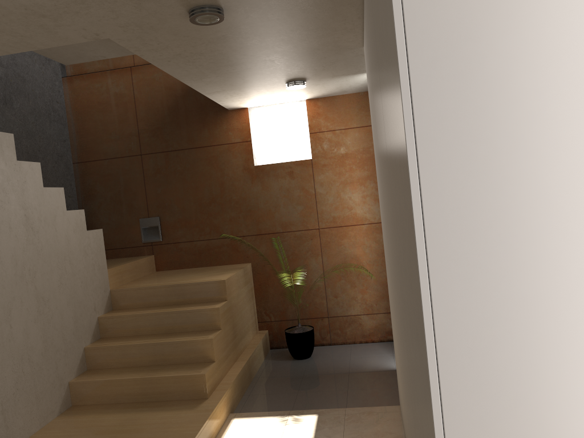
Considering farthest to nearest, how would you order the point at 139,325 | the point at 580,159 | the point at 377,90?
the point at 139,325
the point at 377,90
the point at 580,159

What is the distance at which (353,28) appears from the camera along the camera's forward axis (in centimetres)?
303

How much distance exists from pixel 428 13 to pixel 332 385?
3.54m

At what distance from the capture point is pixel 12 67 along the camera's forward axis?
15.3ft

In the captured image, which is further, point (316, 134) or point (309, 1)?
point (316, 134)

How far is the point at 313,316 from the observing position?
522 centimetres

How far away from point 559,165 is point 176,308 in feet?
11.8

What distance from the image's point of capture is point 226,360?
4.09m

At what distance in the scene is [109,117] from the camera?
5.41 m

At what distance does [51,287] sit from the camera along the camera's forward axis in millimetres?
3642

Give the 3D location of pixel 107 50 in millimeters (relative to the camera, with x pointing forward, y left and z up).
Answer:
(3863, 1409, 1287)

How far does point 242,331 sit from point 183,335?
0.78 meters

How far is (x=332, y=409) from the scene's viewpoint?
3606mm

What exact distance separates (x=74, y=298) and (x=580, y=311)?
367cm

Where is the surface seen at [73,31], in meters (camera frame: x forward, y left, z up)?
(2.60, 1.12, 0.96)

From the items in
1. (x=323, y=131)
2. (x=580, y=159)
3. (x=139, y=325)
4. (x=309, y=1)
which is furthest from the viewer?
(x=323, y=131)

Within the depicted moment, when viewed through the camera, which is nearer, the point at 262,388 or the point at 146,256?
the point at 262,388

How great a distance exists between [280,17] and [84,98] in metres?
3.48

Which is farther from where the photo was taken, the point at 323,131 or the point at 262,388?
the point at 323,131

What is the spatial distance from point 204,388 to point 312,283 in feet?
6.23

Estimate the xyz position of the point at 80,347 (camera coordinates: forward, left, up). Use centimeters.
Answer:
(391, 164, -100)

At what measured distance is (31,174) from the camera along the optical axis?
3549mm

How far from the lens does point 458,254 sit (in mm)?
1103
